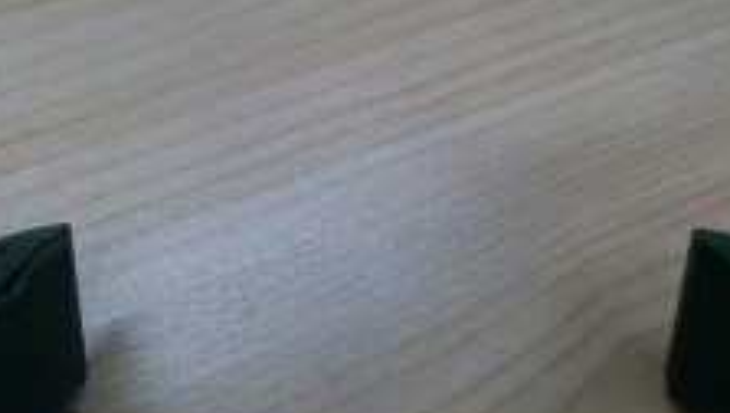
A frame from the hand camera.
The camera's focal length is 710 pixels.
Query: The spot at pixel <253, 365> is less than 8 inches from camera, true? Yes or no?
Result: Yes
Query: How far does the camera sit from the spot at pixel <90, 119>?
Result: 4.8 inches
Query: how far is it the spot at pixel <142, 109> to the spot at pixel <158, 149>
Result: 0.4 inches
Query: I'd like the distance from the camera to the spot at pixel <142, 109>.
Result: 4.9 inches
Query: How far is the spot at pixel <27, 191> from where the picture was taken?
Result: 4.5 inches
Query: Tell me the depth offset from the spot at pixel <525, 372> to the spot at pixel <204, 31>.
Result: 1.1 inches
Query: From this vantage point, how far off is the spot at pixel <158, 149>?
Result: 4.7 inches
